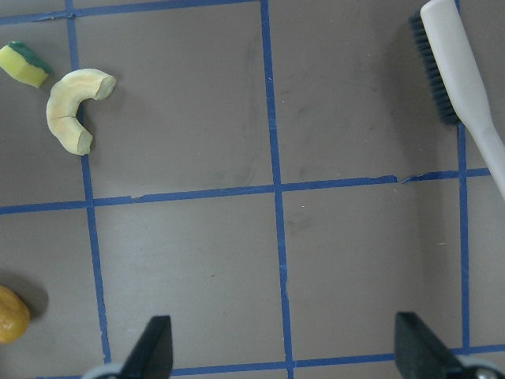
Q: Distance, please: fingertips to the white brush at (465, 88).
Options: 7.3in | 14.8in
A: 14.8in
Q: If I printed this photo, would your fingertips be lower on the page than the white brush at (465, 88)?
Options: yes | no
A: yes
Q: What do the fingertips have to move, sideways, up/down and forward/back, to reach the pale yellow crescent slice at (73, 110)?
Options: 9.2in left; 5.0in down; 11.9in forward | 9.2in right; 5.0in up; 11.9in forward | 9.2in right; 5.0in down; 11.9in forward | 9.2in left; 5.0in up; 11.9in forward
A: 9.2in left; 5.0in up; 11.9in forward
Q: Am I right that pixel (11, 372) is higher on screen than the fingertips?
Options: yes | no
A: no
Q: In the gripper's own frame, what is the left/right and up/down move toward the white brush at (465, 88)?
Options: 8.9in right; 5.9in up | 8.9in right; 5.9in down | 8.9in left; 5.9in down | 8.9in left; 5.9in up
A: 8.9in right; 5.9in up
